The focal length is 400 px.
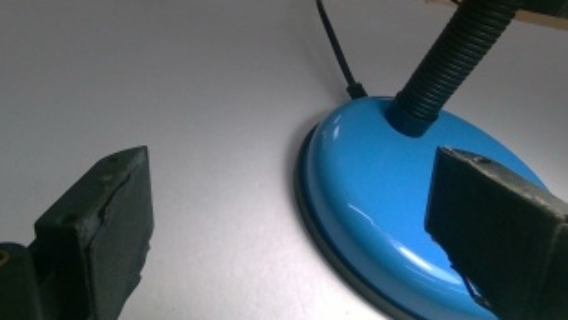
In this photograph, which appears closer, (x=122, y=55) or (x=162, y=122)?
(x=162, y=122)

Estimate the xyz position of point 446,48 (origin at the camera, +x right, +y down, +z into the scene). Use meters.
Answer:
(0.074, -0.051, 0.187)

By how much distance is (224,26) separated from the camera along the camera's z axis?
0.941ft

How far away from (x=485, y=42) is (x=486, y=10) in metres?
0.01

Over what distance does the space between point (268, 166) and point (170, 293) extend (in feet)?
0.27

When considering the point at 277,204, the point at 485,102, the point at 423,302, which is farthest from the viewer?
the point at 485,102

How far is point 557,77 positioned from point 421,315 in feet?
1.19

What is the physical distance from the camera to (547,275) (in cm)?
7.1

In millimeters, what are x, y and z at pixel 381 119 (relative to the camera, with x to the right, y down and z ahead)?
(51, -22, 216)

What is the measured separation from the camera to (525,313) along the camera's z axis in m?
0.07

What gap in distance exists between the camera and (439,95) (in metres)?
0.20

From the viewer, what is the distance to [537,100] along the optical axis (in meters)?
0.36

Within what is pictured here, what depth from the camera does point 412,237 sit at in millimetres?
162

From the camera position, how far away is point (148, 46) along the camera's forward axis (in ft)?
0.79

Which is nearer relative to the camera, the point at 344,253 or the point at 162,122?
the point at 344,253

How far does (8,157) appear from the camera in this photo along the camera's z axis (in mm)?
155

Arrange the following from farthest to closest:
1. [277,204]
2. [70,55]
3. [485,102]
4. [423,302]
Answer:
1. [485,102]
2. [70,55]
3. [277,204]
4. [423,302]

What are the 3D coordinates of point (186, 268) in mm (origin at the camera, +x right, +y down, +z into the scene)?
(-37, 41, 147)

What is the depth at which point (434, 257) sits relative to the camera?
0.519 feet

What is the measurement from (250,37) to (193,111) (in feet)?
0.33

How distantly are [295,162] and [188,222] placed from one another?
6.8 cm

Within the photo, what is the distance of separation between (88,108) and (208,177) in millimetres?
71
